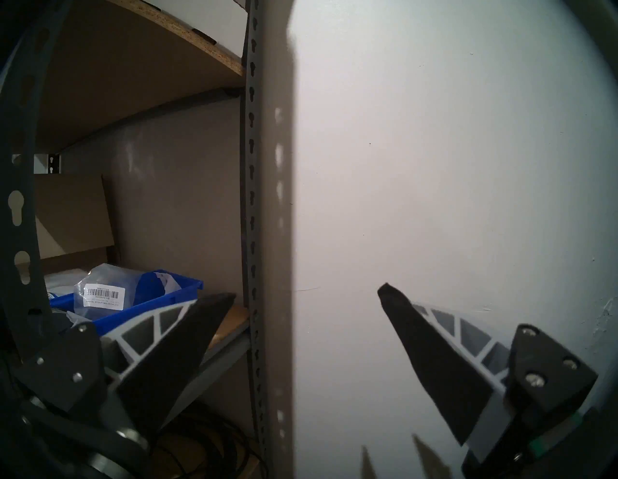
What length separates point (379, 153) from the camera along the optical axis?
0.314 meters

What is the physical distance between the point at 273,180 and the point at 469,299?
1.106 feet

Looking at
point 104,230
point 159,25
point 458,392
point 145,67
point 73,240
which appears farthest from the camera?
point 104,230

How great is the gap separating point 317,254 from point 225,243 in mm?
177

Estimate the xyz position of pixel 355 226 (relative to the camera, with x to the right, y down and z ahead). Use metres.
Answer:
(0.073, -0.014, 0.341)

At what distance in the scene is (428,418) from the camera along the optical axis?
0.340m

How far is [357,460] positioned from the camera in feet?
1.330

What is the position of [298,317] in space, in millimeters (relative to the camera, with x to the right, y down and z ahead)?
(-13, 140, 398)

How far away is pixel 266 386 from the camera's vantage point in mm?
449

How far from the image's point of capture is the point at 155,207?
48.7 cm

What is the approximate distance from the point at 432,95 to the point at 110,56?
402mm

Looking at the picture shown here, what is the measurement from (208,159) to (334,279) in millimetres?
306

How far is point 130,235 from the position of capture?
53.7 cm

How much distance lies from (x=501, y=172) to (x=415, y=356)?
11.85 inches

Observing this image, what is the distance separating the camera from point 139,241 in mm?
527

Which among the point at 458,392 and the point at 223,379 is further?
the point at 223,379

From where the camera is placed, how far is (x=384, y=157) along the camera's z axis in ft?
1.024

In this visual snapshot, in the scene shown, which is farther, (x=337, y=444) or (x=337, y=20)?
(x=337, y=444)

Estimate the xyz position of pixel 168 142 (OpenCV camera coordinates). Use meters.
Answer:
(-0.275, -0.186, 0.442)

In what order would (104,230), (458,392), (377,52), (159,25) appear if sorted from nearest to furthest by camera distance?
1. (458,392)
2. (159,25)
3. (377,52)
4. (104,230)

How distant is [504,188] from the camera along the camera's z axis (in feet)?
0.864

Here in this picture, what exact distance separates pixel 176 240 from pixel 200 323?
45.4 cm

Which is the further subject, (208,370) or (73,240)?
(73,240)
